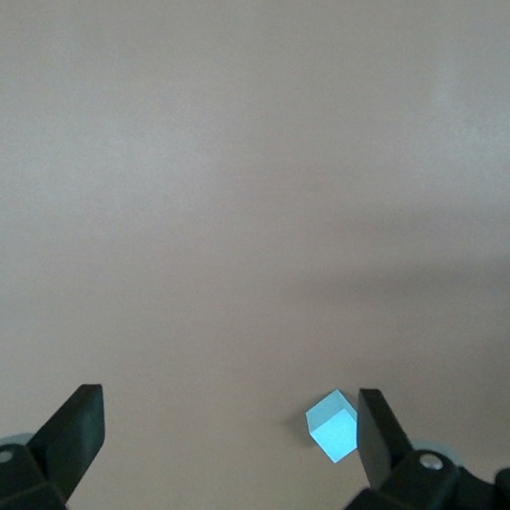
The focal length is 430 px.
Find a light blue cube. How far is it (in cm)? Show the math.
Position in the image: (333, 418)
Opposite edges: (317, 403), (354, 449)
Size in the image = sqrt((354 - 317)^2 + (449 - 403)^2) = 59 px
Physical size: about 8.0 cm
Distance from the camera = focal length * physical size / size in the image = 430 * 8.0 / 59 = 58.3 cm
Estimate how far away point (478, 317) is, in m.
0.64
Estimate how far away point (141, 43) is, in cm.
58.5
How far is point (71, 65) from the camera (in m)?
0.59
